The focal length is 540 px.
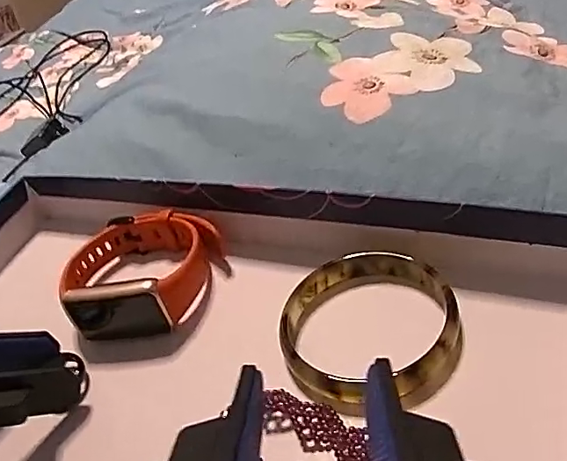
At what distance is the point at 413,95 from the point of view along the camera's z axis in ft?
1.358

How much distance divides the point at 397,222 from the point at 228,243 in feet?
0.250

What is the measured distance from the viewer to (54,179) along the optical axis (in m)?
0.278

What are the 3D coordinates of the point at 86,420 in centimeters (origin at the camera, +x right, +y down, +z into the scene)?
(-7.4, 7.0, 18.4)

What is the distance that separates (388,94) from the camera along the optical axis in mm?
420

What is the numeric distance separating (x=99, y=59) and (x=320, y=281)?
2.697 feet

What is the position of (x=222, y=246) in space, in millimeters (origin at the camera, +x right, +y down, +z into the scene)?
(-25, 7, 225)

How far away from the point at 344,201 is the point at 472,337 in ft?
0.225

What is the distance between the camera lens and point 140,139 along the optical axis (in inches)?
18.81

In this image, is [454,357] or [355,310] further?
[355,310]

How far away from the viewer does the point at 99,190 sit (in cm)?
26.2

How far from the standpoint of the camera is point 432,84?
1.383ft

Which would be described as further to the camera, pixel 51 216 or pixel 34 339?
pixel 51 216

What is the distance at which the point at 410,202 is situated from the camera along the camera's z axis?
188mm

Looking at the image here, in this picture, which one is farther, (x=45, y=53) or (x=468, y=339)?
(x=45, y=53)

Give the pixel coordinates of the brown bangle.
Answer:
[370, 321]

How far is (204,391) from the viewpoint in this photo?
0.182 meters

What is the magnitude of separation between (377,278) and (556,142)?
225mm
